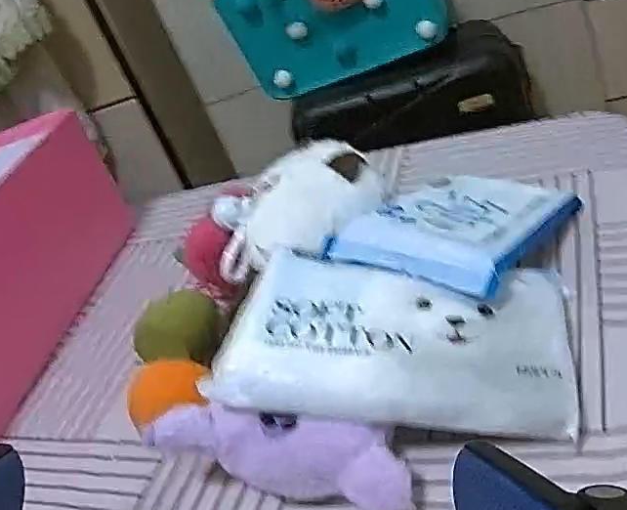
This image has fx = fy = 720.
Say which is more distant from the camera: the point at 125,474 or the point at 175,21.

point at 175,21

Say which is more distant from the camera: the point at 564,156 or the point at 352,89.

point at 352,89

Say which is more distant from the camera: the point at 427,335 or the point at 201,354.

point at 201,354

distance from camera to the point at 387,356 (centimeters)?

26.0

Give me the direct distance from the point at 427,335 to the point at 564,156. (Unit: centimeters)

21.0

